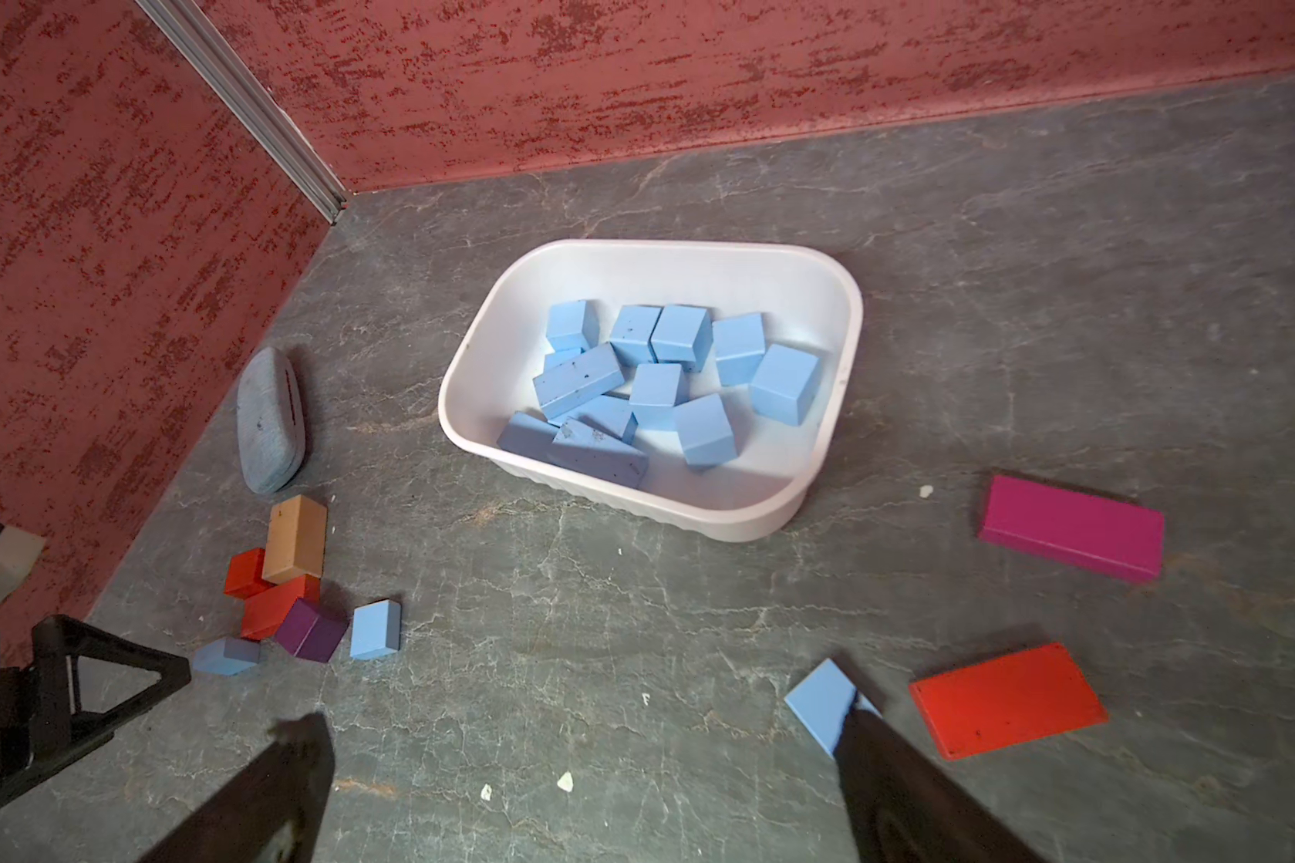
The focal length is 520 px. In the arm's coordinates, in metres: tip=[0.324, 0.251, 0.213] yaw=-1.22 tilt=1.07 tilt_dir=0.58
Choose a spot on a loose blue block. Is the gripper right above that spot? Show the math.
Loose blue block: pixel (818, 700)
Where the gripper would land: (737, 785)
Error right in the image ≈ 0.043 m
Error up in the image ≈ 0.031 m
Image right, in the arm's axes = (cos(yaw), sin(yaw)) = (cos(-1.22), sin(-1.22)) = (0.344, -0.939)
Image up, in the arm's axes = (-sin(yaw), cos(yaw)) = (0.939, 0.344)
Move = error right × image right + error up × image up = 0.043 × (0.344, -0.939) + 0.031 × (0.939, 0.344) = (0.044, -0.030) m
Goal = tip + move = (0.324, 0.251) + (0.044, -0.030) = (0.368, 0.221) m
Distance to move = √(0.044² + (-0.030)²) = 0.053 m
Lined up (within 0.02 m)? 0.053 ≥ 0.02, so no
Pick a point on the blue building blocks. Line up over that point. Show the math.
Blue building blocks: pixel (655, 384)
Where the gripper would land: (737, 785)
Error right in the image ≈ -0.014 m
Error up in the image ≈ 0.204 m
Image right, in the arm's axes = (cos(yaw), sin(yaw)) = (cos(-1.22), sin(-1.22)) = (0.344, -0.939)
Image up, in the arm's axes = (-sin(yaw), cos(yaw)) = (0.939, 0.344)
Move = error right × image right + error up × image up = -0.014 × (0.344, -0.939) + 0.204 × (0.939, 0.344) = (0.187, 0.083) m
Goal = tip + move = (0.324, 0.251) + (0.187, 0.083) = (0.511, 0.334) m
Distance to move = √(0.187² + 0.083²) = 0.205 m
Already lined up (within 0.02 m)? 0.205 ≥ 0.02, so no
